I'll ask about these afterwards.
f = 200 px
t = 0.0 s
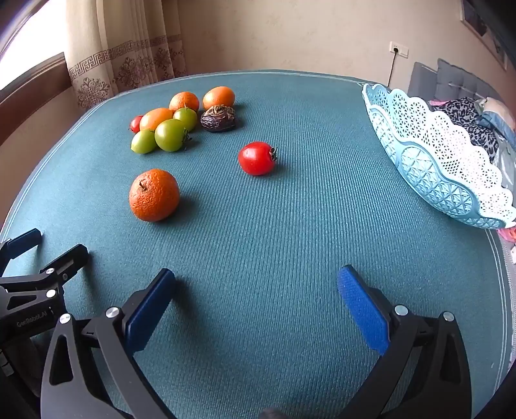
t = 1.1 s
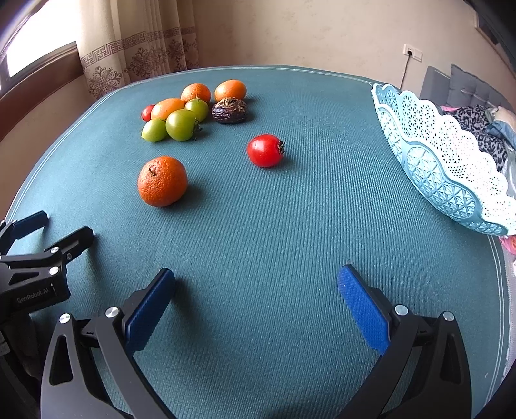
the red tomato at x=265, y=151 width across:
2.8 centimeters
